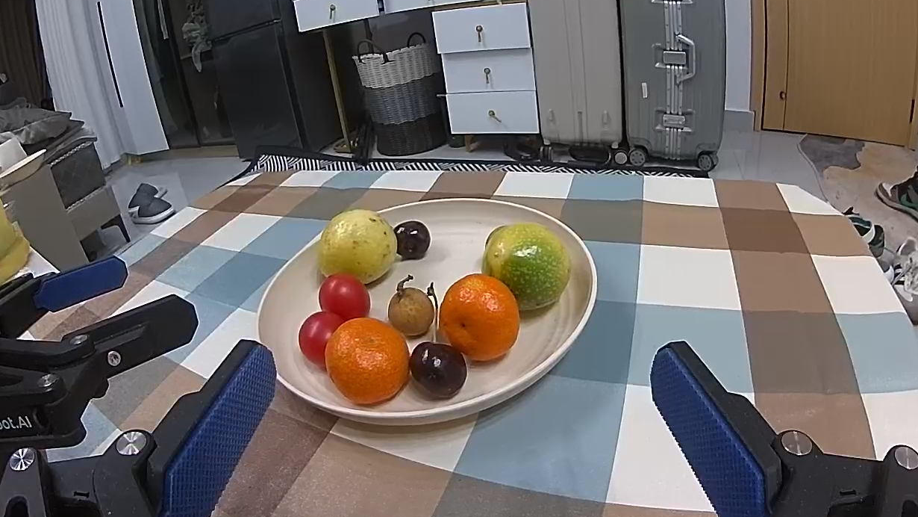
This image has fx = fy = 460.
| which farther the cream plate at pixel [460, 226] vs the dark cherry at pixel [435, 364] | cream plate |
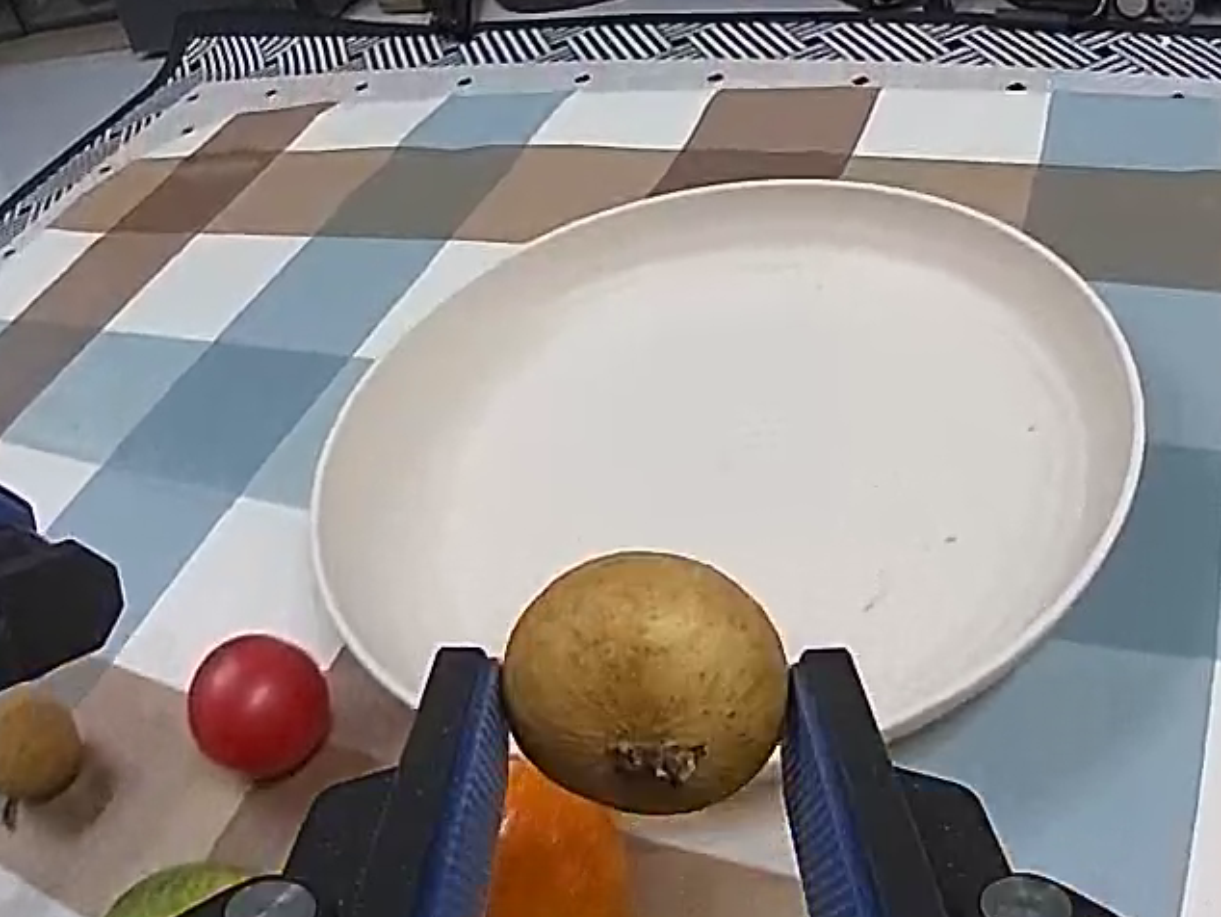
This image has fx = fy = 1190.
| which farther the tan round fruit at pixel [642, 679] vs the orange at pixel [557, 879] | orange |
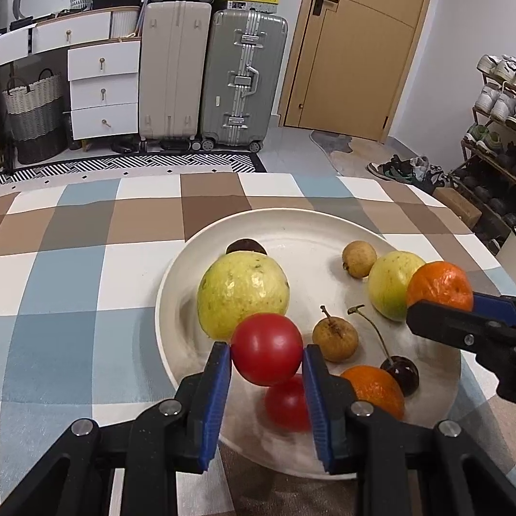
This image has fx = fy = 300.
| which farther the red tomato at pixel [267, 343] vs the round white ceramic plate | round white ceramic plate |
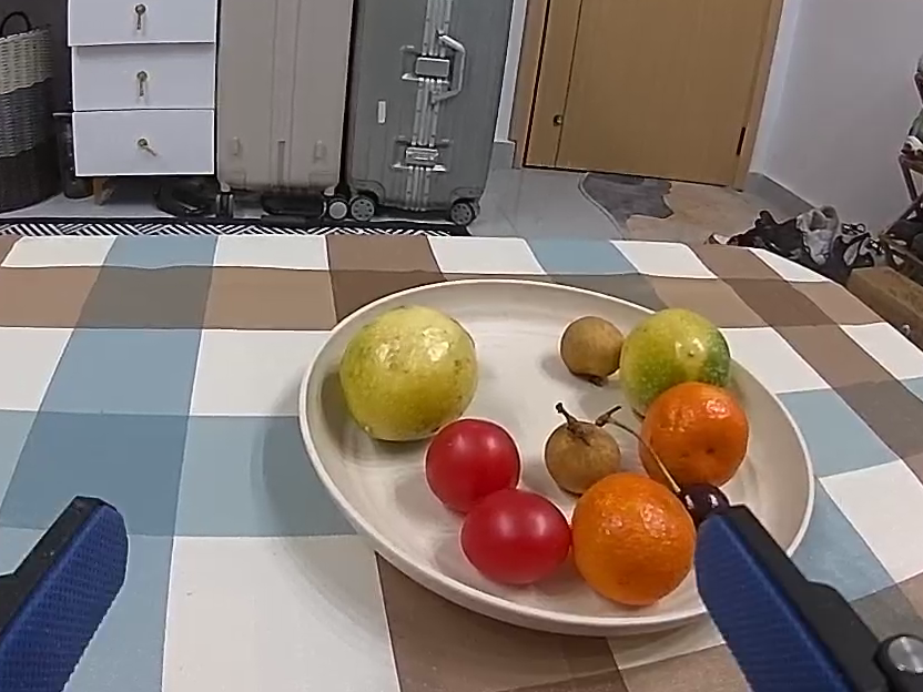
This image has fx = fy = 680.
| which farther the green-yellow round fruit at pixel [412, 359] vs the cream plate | cream plate |
